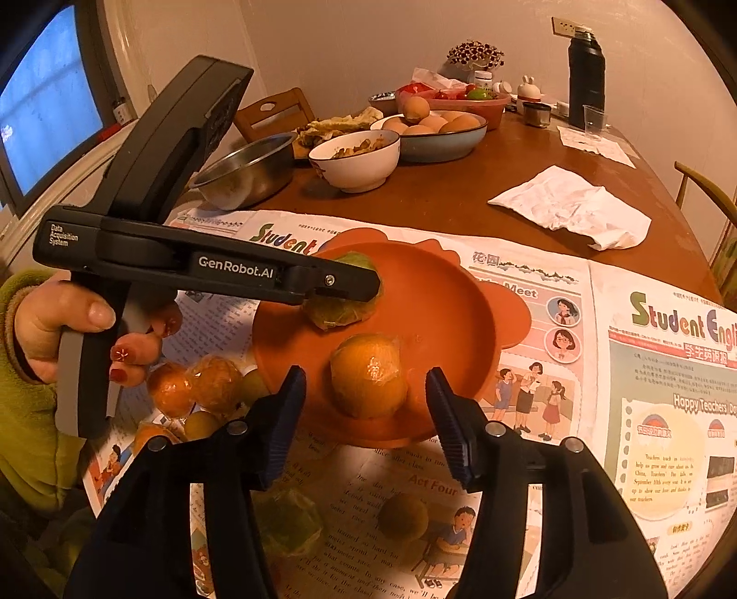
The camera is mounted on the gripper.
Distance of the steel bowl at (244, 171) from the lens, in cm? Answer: 32.2 centimetres.
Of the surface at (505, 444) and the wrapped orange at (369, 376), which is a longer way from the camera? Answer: The wrapped orange at (369, 376).
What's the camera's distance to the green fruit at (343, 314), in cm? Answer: 17.2 centimetres.
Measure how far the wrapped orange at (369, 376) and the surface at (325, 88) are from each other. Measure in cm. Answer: 133.8 centimetres.
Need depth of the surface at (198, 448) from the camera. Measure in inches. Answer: 2.7 inches.
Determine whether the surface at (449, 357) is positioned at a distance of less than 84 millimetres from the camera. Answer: No.
